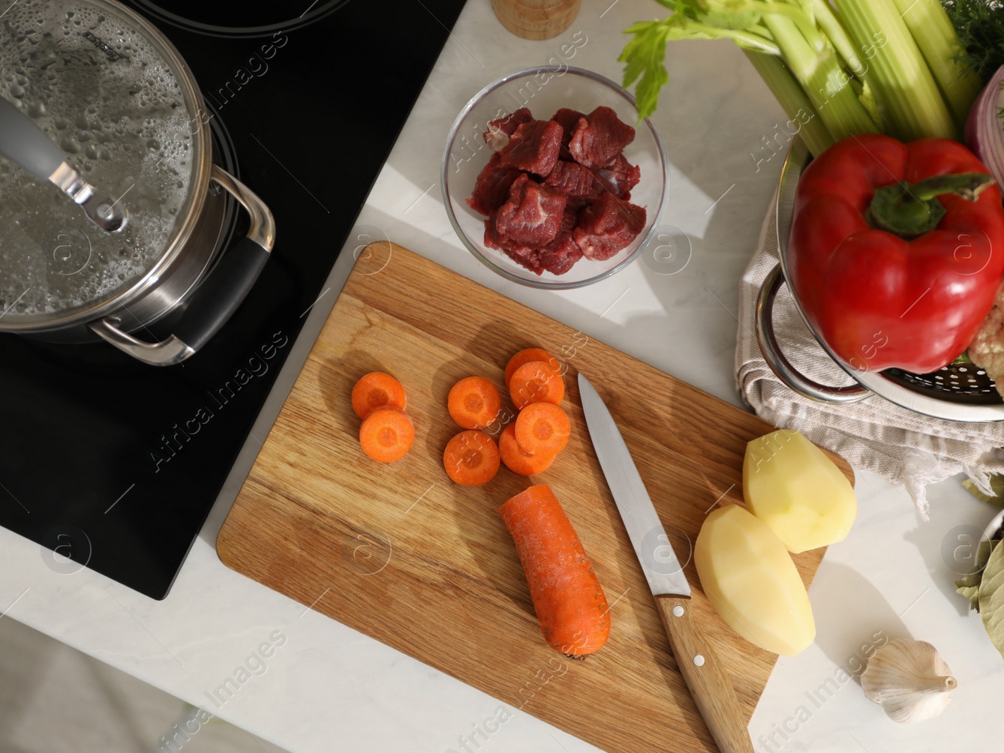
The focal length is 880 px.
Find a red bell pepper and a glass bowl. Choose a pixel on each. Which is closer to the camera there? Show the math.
Red bell pepper: at (898, 250), depth ~ 35.5 cm
Glass bowl: at (543, 107), depth ~ 50.6 cm
Comparison: 35.5 < 50.6
Closer to the camera: red bell pepper
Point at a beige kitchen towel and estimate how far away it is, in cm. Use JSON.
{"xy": [870, 416], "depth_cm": 48.9}
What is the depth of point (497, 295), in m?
0.510
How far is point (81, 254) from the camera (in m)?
0.407
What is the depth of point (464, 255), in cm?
52.3
